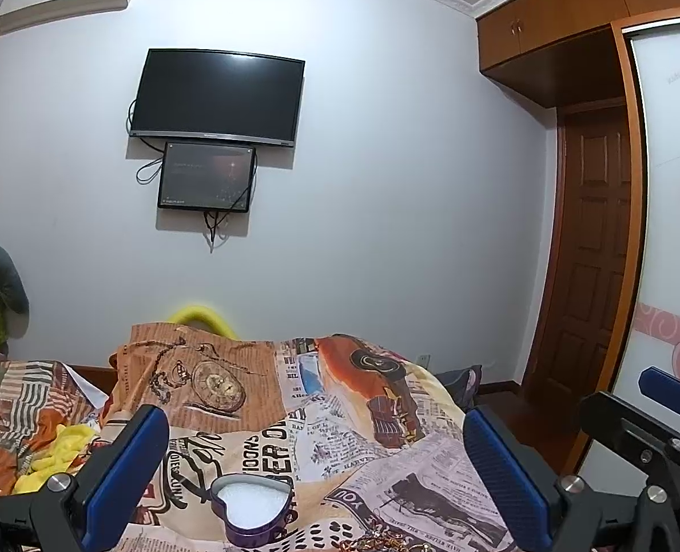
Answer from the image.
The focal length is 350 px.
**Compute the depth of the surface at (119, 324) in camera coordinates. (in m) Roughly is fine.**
~1.39 m

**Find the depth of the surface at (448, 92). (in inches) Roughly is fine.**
~69 in

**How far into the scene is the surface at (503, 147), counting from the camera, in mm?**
~1933 mm

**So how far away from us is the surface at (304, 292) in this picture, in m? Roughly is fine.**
~1.66 m

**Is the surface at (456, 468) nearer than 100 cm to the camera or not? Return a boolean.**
true

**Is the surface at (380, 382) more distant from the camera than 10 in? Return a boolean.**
true

